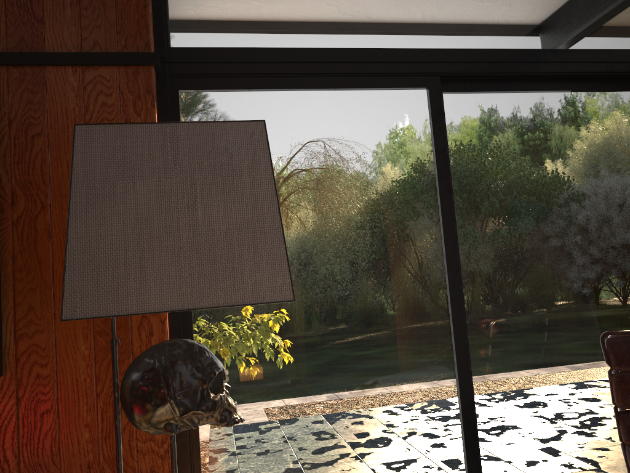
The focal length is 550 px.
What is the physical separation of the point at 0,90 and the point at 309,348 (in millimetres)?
1378

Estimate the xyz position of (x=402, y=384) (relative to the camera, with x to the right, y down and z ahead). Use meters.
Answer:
(0.33, 0.56, 2.06)

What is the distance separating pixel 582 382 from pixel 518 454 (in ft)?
1.33

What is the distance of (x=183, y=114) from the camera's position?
2.01 m

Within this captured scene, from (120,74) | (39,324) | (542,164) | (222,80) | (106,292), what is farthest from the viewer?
(542,164)

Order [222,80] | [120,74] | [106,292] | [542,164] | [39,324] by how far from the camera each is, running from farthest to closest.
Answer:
[542,164], [222,80], [120,74], [39,324], [106,292]

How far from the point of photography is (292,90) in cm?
210

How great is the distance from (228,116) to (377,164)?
60 centimetres

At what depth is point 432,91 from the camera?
7.22 ft

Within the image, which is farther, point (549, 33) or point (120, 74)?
point (549, 33)

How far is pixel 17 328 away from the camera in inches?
69.2

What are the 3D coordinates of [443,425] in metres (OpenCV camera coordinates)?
(0.49, 0.71, 2.07)

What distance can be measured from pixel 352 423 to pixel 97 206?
151 cm

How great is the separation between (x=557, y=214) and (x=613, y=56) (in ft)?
2.42

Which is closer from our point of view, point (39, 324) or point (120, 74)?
point (39, 324)

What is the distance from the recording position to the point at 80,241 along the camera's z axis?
745 millimetres

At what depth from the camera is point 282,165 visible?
206 cm

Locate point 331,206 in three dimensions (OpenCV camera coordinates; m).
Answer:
(0.06, -0.12, 2.08)

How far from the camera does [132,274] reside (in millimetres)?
750

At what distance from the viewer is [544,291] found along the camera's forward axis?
7.39ft

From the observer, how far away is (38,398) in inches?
68.8

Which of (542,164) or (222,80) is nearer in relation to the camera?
(222,80)

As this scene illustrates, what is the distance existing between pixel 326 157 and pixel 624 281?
1.39 metres
